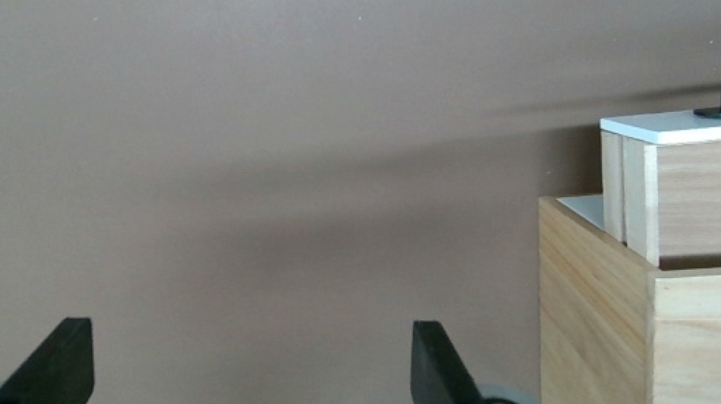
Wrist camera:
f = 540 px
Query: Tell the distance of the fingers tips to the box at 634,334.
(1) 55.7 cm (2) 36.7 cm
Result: 2
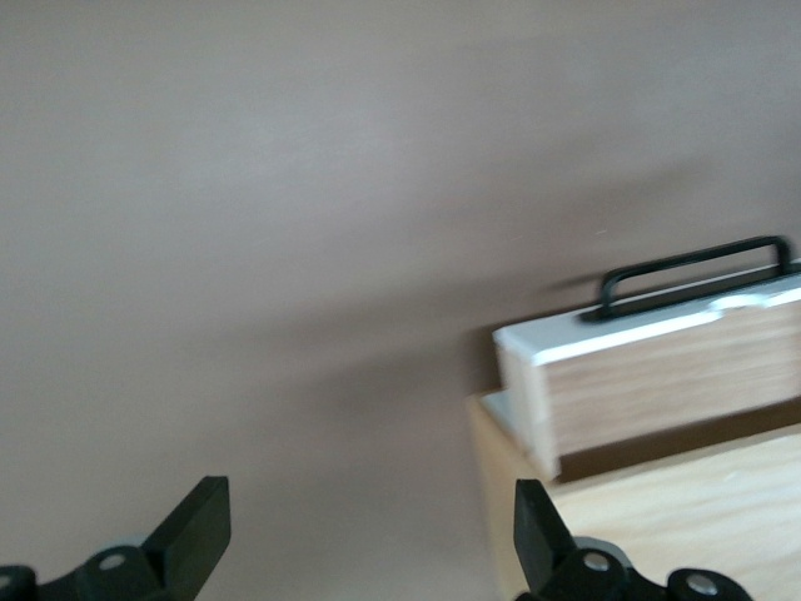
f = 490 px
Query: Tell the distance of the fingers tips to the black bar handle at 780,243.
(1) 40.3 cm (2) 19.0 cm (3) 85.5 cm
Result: 1
